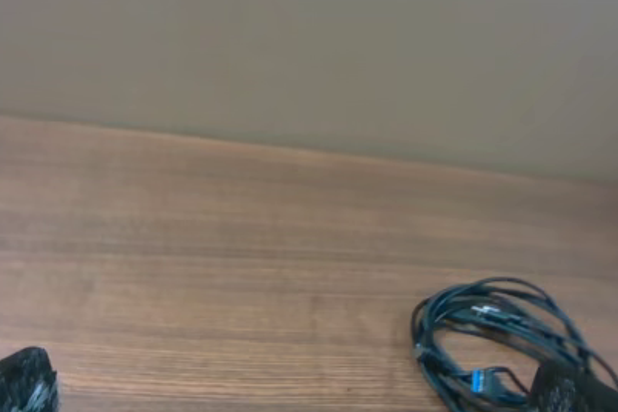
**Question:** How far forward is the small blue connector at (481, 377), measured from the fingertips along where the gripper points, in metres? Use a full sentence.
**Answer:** Measured along the approach axis, the fingertips are short of the small blue connector at (481, 377) by 0.173 m.

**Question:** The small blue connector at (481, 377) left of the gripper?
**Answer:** No.

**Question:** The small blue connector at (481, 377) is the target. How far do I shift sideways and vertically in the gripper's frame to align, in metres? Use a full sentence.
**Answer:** In the end effector's frame, pointing the fingers straight at the small blue connector at (481, 377) calls for a shift of 0.121 m to the right and 0.175 m down.

